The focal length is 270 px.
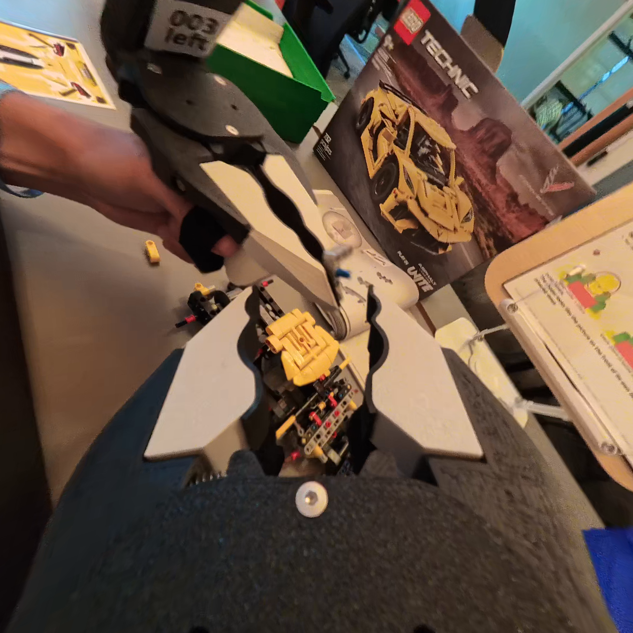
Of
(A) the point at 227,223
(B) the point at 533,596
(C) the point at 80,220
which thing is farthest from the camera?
(C) the point at 80,220

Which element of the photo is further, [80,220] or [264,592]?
[80,220]

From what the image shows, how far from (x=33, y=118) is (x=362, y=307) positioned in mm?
319

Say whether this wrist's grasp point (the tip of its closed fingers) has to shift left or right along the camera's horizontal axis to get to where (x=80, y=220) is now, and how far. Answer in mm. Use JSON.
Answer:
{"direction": "left", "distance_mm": 222}

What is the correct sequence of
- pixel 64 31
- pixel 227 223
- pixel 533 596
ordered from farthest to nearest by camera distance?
pixel 64 31
pixel 227 223
pixel 533 596

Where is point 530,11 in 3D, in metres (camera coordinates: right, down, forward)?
(2.215, -3.156, 2.747)

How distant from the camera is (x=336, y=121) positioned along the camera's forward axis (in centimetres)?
49.8

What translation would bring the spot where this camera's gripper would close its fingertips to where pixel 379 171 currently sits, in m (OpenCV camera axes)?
(0.115, -0.245, 0.324)

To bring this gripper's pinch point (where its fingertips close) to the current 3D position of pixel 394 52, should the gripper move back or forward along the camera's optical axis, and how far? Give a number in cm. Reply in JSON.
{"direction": "forward", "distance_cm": 25.7}

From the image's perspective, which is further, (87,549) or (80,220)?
(80,220)

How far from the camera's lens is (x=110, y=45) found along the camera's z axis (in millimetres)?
136

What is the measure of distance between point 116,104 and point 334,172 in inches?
13.85

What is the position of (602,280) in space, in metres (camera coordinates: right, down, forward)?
(0.355, -0.044, 0.330)

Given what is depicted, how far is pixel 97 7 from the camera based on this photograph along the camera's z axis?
395 millimetres

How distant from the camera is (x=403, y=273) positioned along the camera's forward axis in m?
0.45

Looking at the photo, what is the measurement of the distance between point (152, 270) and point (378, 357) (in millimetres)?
257

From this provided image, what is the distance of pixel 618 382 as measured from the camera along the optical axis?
31.9 centimetres

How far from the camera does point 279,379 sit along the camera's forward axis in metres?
0.26

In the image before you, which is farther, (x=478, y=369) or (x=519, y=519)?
(x=478, y=369)

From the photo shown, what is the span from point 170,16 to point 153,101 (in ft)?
0.13

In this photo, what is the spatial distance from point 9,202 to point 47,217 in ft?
0.09

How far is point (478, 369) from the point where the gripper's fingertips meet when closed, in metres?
0.46

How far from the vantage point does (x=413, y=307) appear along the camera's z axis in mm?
486

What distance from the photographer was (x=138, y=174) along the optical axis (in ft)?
0.50

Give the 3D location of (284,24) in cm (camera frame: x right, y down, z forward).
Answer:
(-6.2, -55.8, 50.8)

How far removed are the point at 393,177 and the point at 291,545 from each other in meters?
0.53

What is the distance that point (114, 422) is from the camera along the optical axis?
0.07 m
